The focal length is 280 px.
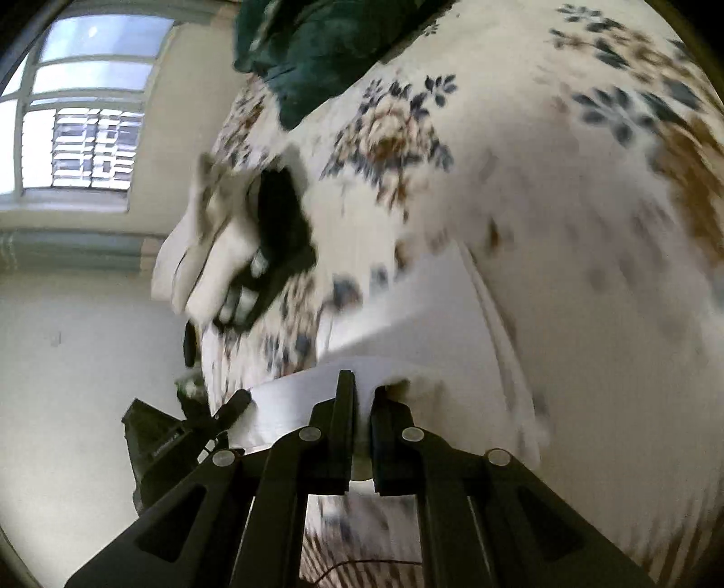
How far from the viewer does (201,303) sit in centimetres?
41.9

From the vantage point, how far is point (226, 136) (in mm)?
757

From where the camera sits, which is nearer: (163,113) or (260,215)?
(260,215)

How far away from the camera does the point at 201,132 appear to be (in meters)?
1.01

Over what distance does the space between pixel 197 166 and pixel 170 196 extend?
1.33 m

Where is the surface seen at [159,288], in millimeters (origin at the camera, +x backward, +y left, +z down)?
(-405, 360, -31)

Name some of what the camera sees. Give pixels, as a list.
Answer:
- window (81, 113)
- cover (565, 226)
- garment (407, 317)

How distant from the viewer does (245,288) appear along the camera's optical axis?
41.0cm

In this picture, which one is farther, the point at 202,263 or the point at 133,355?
the point at 133,355

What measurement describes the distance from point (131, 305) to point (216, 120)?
4.420 feet

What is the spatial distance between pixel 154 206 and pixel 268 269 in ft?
4.82

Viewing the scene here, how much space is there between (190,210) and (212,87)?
1.09m

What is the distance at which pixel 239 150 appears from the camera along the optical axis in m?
0.60

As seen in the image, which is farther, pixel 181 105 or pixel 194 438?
pixel 181 105

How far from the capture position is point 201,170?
1.020 ft

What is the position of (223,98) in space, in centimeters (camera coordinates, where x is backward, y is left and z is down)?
(-90.6, 63.1, -95.8)

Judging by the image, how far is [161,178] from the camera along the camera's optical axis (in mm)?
1120

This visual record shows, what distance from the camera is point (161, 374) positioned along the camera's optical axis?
1.46 m
